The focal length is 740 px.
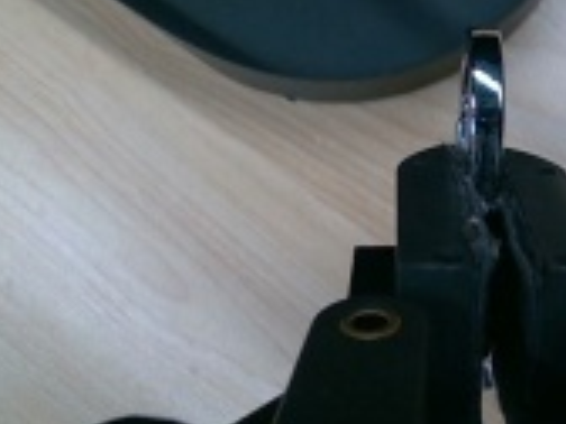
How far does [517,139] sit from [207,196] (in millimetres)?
96

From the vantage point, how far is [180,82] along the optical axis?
23.5cm

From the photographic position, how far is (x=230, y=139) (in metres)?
0.231

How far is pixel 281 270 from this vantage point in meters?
0.225

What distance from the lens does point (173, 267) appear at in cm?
23.2

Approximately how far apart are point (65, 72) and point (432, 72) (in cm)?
11.5

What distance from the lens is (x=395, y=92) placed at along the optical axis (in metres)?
0.217

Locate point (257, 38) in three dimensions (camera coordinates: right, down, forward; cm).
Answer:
(-0.7, -5.4, 22.9)

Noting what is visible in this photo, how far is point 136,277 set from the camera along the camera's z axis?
234 millimetres

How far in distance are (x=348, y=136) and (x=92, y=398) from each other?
0.359ft

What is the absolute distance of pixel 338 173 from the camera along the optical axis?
22.4 cm

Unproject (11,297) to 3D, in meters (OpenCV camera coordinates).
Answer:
(-0.080, 0.026, 0.241)

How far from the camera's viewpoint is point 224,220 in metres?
0.229

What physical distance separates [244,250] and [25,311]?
0.069 meters

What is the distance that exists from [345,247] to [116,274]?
7.0 centimetres

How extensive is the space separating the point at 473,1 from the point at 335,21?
4.3 centimetres

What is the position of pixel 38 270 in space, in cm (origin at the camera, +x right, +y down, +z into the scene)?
(-7.2, 1.8, 24.0)

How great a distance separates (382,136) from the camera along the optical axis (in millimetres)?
222
